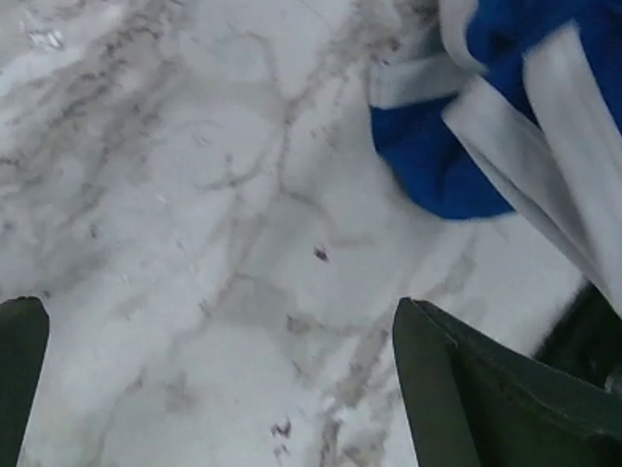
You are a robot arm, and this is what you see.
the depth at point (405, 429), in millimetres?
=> Looks like 311 mm.
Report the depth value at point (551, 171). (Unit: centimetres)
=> The camera is 21 cm from point (551, 171).
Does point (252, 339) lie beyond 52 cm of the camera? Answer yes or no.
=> No.
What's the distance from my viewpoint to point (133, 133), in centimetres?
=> Roughly 23 cm.
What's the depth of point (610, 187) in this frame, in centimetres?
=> I'd say 18 cm.
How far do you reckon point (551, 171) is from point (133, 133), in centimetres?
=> I get 15 cm.
